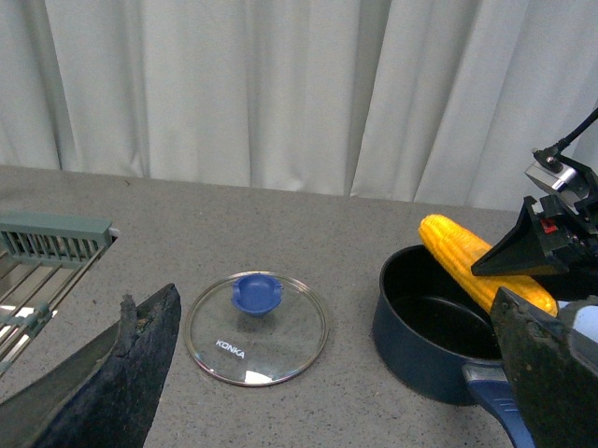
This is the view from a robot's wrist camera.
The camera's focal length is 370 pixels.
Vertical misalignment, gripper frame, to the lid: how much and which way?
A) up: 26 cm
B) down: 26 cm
B) down: 26 cm
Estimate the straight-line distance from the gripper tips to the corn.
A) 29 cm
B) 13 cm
A) 29 cm
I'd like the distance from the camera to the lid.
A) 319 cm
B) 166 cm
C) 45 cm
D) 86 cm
C) 45 cm
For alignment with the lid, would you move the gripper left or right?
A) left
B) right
A) left
